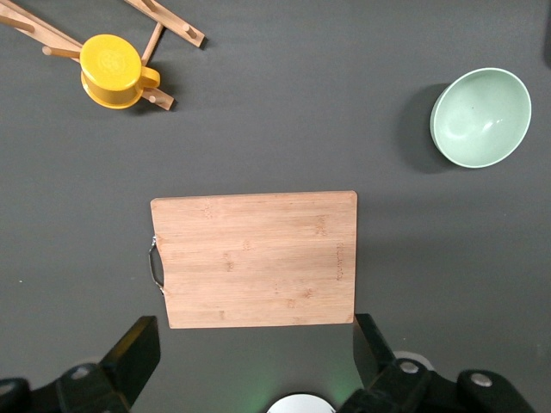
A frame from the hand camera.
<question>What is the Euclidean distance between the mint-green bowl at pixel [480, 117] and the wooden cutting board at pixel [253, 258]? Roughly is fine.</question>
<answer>16 in</answer>
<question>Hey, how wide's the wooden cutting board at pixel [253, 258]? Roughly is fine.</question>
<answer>13 in</answer>
